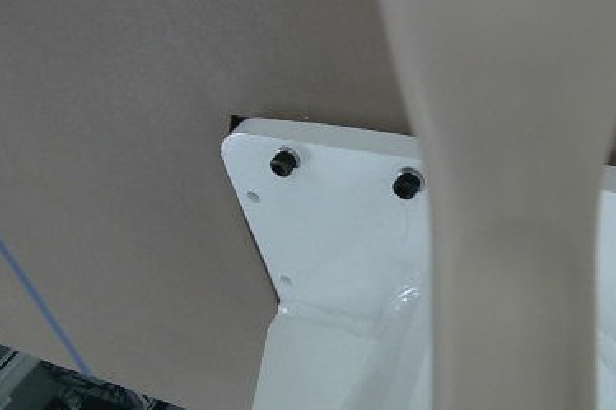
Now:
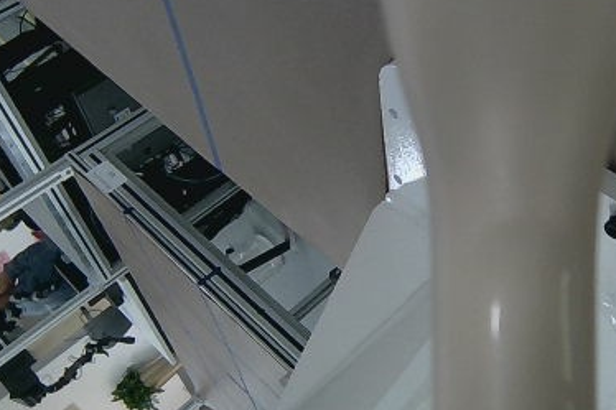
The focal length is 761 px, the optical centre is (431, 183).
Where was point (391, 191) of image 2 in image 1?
[283, 299]
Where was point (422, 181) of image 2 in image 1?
[314, 269]
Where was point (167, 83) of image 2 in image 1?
out of view
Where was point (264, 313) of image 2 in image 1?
out of view
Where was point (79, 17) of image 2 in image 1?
out of view
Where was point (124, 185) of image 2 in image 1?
out of view
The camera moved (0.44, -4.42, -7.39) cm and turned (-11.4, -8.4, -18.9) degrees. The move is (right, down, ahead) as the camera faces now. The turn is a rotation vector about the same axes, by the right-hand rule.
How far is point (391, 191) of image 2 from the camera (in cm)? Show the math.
Match in image 1: (283, 299)
Lens distortion: small
Corrected for the turn = (283, 299) rotated by (11.4, 8.4, 18.9) degrees = (391, 114)
Parallax in y = 114 − 191 = -77 px
Pixels from centre = 114 − 183 = -69 px
Depth = (focal length × move down − pixels from centre × move ahead) ÷ parallax = (761 × (-4.42) − (-69) × (-7.39)) ÷ (-77) = (-3363.62 − 509.91) ÷ (-77) = -3873.53 ÷ (-77) = 50.3 cm
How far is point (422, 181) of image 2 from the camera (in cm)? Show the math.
Match in image 1: (314, 269)
Lens distortion: small
Corrected for the turn = (314, 269) rotated by (11.4, 8.4, 18.9) degrees = (428, 95)
Parallax in y = 95 − 181 = -86 px
Pixels from centre = 95 − 183 = -88 px
Depth = (focal length × move down − pixels from centre × move ahead) ÷ parallax = (761 × (-4.42) − (-88) × (-7.39)) ÷ (-86) = (-3363.62 − 650.32) ÷ (-86) = -4013.94 ÷ (-86) = 46.7 cm
